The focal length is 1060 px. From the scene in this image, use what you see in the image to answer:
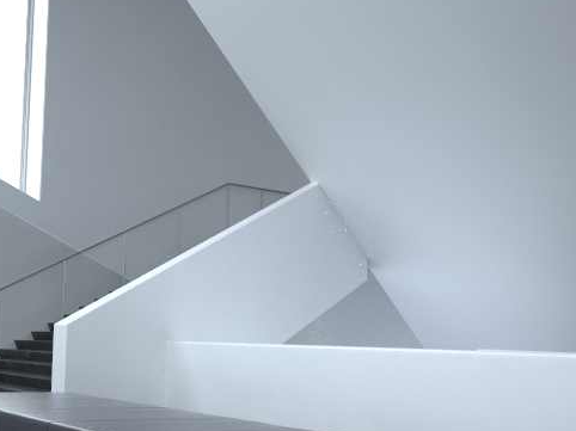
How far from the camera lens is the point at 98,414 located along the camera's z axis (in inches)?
302

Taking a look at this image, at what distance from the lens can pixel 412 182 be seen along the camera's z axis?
1478 cm

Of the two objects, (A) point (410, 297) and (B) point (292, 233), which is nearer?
(B) point (292, 233)

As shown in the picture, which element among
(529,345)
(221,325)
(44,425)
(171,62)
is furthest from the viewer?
(171,62)

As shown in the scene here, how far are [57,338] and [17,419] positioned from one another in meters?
5.23

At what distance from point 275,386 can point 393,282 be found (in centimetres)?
751

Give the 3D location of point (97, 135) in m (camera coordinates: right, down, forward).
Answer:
(-3.91, -1.65, 21.51)

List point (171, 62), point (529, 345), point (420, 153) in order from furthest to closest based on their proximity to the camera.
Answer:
point (171, 62) → point (529, 345) → point (420, 153)

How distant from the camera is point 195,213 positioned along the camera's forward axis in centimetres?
2344

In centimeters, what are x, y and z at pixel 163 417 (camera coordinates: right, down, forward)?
(-90, 146, 761)

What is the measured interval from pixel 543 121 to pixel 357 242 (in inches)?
301

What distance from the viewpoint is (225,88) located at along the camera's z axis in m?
24.4

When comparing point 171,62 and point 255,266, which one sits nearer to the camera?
point 255,266

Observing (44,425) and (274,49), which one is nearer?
(44,425)

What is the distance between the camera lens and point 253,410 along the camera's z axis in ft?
39.5

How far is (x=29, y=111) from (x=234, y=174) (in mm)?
5467

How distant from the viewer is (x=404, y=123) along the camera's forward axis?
13.5 m

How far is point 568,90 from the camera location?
1041cm

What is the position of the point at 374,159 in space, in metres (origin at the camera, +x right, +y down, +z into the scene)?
(1.21, -0.79, 15.08)

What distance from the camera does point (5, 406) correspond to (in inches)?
324

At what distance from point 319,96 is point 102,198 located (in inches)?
321

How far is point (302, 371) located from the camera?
11.3 metres

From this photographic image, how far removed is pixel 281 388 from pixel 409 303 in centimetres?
801
